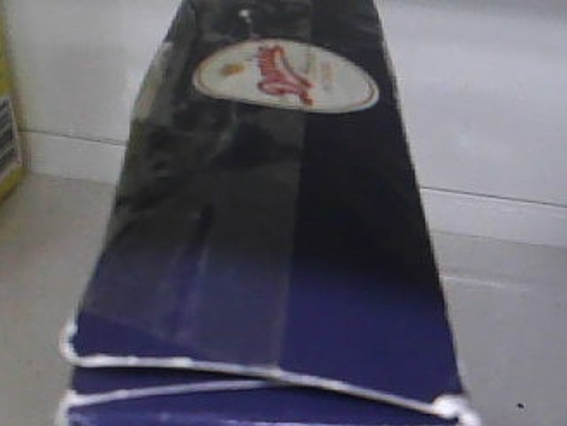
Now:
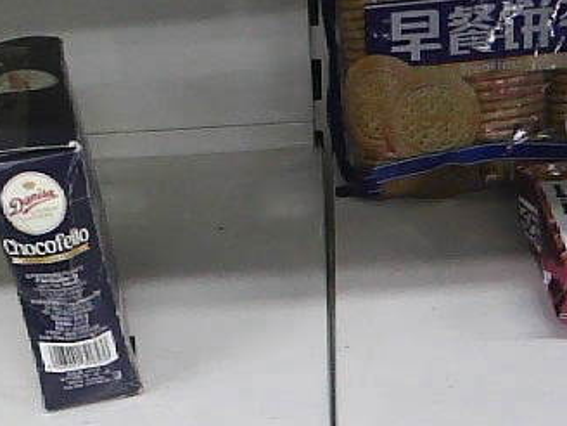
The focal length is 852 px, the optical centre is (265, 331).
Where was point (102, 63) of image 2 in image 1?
hidden
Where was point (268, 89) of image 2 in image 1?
out of view
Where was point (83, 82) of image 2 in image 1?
hidden
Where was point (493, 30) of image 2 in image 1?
out of view
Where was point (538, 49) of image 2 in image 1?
out of view
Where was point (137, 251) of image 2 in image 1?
out of view
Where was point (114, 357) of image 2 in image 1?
out of view
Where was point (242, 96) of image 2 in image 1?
[538, 153]
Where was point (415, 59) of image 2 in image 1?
out of view
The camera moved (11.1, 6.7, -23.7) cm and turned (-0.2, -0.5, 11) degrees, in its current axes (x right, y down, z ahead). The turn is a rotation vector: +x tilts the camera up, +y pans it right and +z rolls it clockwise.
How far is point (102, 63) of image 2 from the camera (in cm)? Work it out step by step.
Same point in image 1: hidden, so can't triangulate
Depth by eye: about 57.0 cm
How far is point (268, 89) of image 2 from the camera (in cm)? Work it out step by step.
Same point in image 1: out of view, so can't triangulate
Depth by eye: about 57.5 cm
